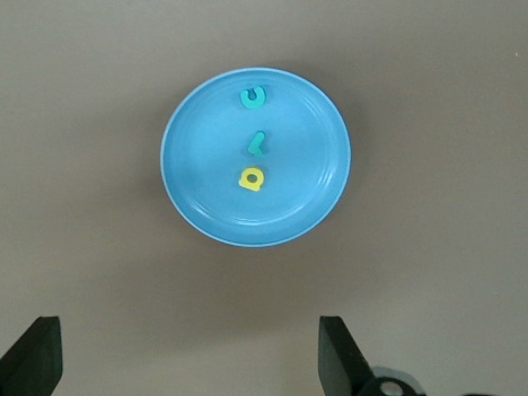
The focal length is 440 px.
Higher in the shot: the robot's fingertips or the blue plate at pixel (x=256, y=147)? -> The blue plate at pixel (x=256, y=147) is higher in the shot.
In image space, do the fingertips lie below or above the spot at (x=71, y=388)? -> In the shot, the fingertips are above the spot at (x=71, y=388).
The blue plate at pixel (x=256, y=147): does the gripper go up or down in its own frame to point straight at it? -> You'd move up.
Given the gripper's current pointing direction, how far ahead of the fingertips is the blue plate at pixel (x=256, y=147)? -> Something like 306 mm.
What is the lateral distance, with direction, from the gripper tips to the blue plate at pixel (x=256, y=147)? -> 50 mm right.
